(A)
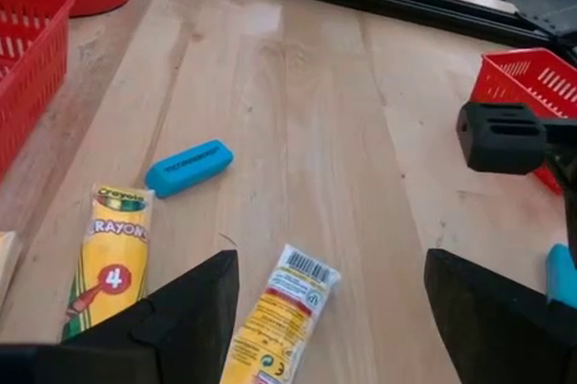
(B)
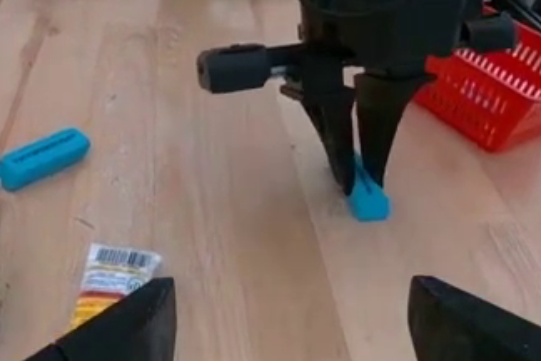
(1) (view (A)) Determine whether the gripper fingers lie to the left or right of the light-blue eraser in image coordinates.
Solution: right
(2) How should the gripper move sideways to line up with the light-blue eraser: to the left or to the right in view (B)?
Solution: left
